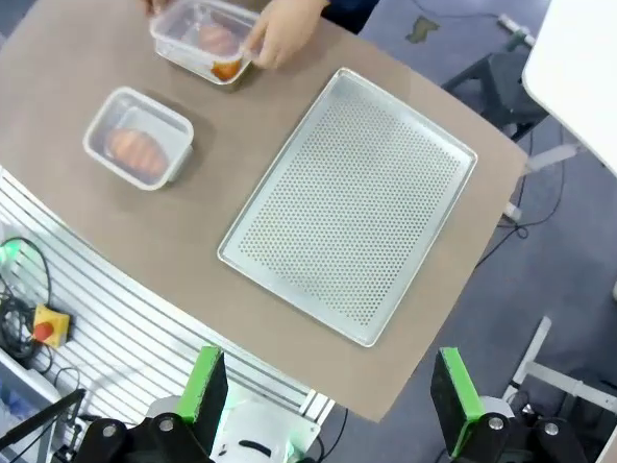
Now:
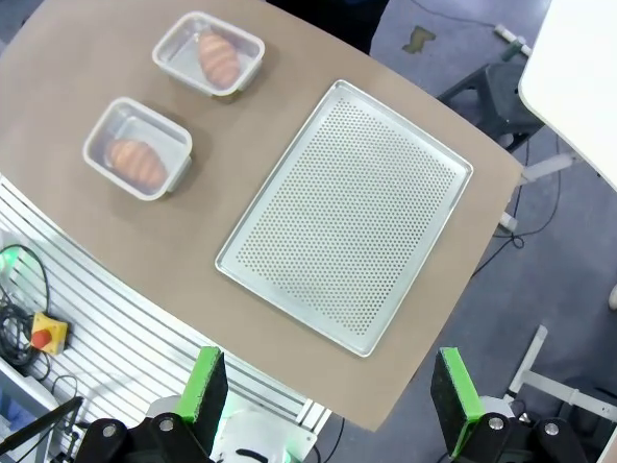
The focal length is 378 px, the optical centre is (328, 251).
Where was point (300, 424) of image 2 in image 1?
[303, 415]
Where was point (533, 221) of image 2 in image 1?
[537, 211]
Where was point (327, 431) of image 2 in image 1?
[331, 421]
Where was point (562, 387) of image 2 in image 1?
[566, 378]
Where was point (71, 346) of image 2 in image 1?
[73, 338]
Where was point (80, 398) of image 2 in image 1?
[83, 391]
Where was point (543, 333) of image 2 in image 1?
[547, 324]
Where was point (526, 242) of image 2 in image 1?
[530, 232]
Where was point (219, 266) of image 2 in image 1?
[221, 256]
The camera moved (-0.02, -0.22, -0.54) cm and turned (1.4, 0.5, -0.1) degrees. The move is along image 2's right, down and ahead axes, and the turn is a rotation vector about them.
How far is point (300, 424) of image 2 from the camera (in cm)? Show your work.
In image 1: (303, 415)
Lens distortion: too large to triangulate
Depth by eye ≈ 75.7 cm
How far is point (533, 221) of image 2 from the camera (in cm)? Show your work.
In image 1: (537, 211)
Lens distortion: too large to triangulate
Depth by eye ≈ 161.7 cm
